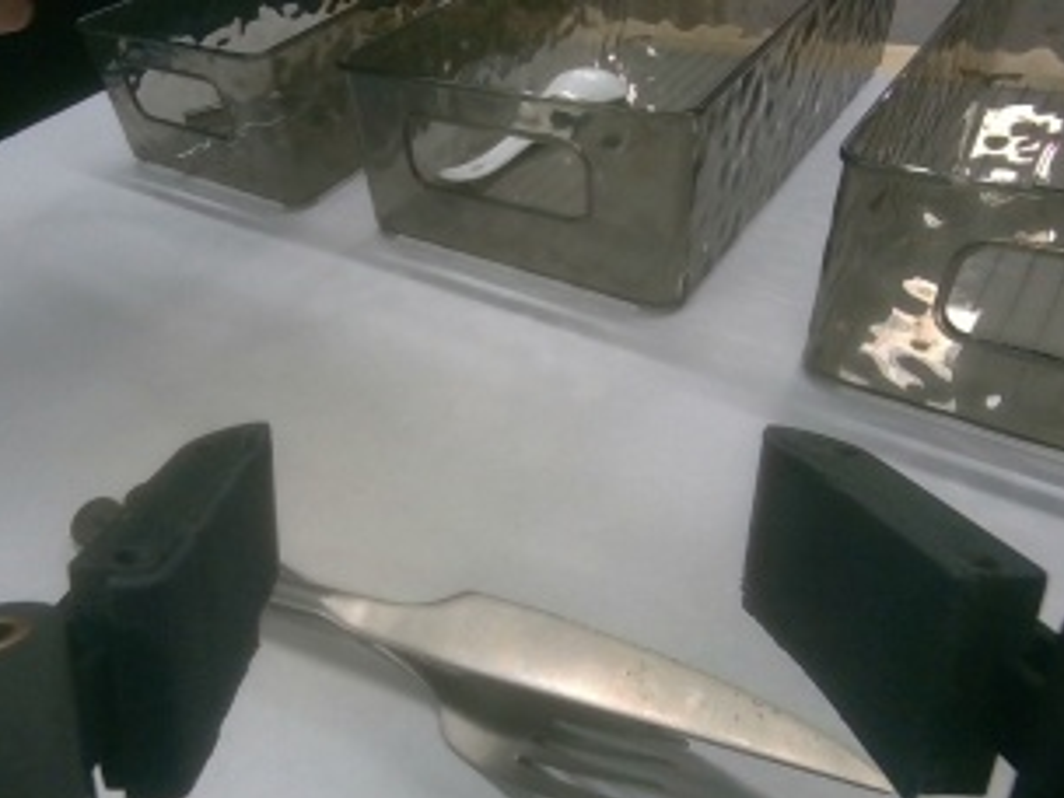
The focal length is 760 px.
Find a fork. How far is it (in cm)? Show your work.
Pixel: (572, 708)
Edges: (545, 797), (600, 635)
Apparent span = √((600 − 545)² + (797 − 635)²) = 171 px
Real span ≈ 4.2 cm
Distance from the camera = focal length × real span / apparent span = 760 × 4.2 / 171 = 18.7 cm
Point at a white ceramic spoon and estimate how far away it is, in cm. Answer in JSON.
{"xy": [586, 82], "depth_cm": 40.0}
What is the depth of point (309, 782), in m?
0.181
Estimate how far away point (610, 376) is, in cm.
26.6
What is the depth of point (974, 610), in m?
0.069
